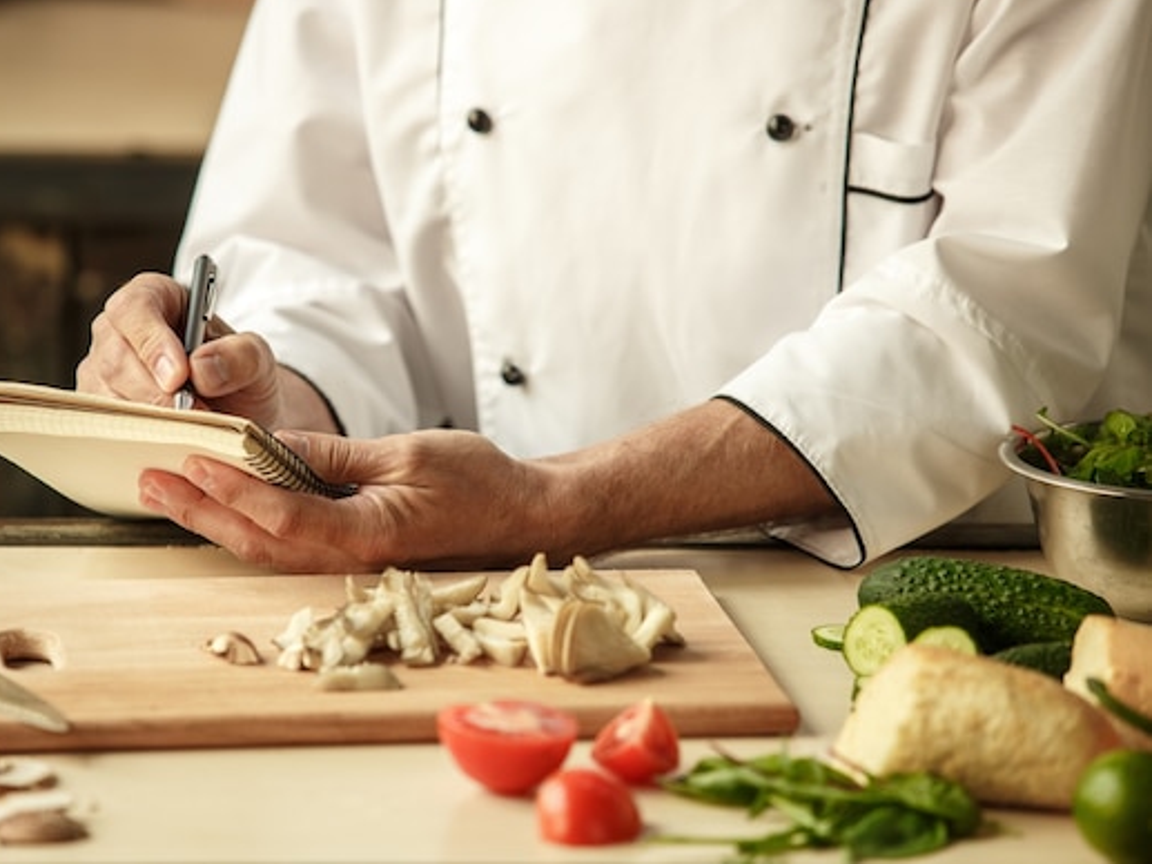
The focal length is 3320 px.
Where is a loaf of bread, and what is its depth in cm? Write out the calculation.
Location: (974, 727)
Edge pixels: (852, 709), (1117, 744)
Size in the image = √((1117 - 852)² + (744 - 709)²) = 267 px
Physical size ≈ 12.3 cm
Depth = focal length × physical size / size in the image = 3320 × 12.3 / 267 = 152.9 cm
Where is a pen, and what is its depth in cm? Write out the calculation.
Location: (197, 319)
Edge pixels: (181, 408), (206, 254)
Size in the image = √((206 - 181)² + (408 - 254)²) = 156 px
Physical size ≈ 9.3 cm
Depth = focal length × physical size / size in the image = 3320 × 9.3 / 156 = 197.9 cm
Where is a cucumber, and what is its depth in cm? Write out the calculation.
Location: (990, 595)
Edge pixels: (863, 577), (1113, 613)
Size in the image = √((1113 - 863)² + (613 - 577)²) = 253 px
Physical size ≈ 12.9 cm
Depth = focal length × physical size / size in the image = 3320 × 12.9 / 253 = 169.3 cm
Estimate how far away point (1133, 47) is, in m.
1.979
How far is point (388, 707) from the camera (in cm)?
161.9
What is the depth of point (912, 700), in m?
1.523
